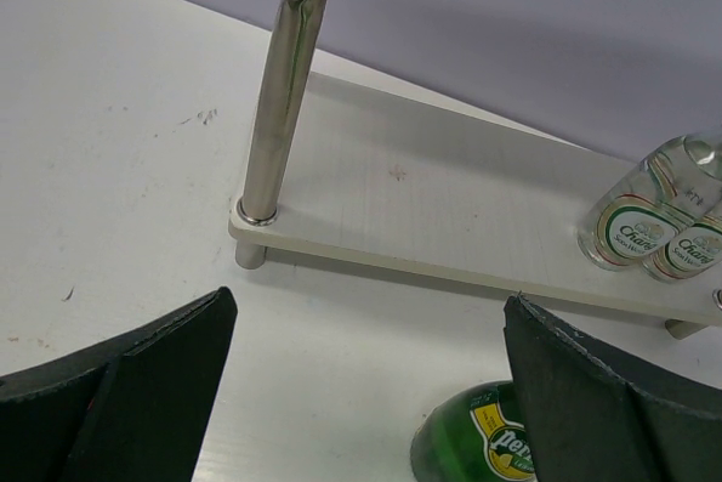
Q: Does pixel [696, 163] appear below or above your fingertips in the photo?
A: Above
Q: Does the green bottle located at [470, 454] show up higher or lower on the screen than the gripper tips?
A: Lower
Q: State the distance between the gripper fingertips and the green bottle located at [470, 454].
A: Around 17.3 cm
